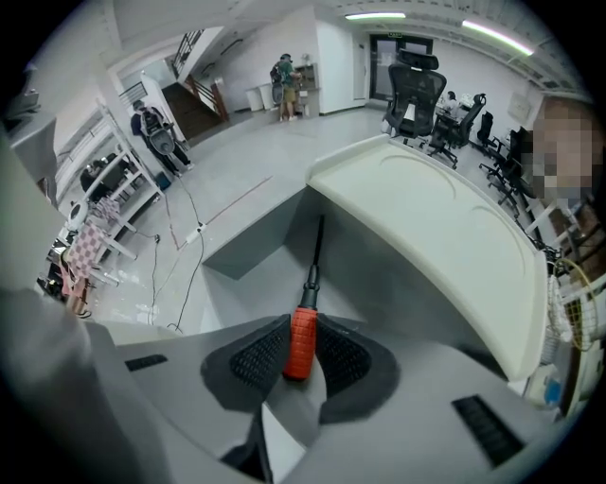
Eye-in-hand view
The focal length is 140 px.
From where the picture was taken, the surface at column 224, row 161 is about 5.9 ft away.
The estimated distance from the surface at column 268, row 184 to the surface at column 428, row 231 is 4.6 ft.
The camera sees the surface at column 268, row 184 at a depth of 4.3 ft.
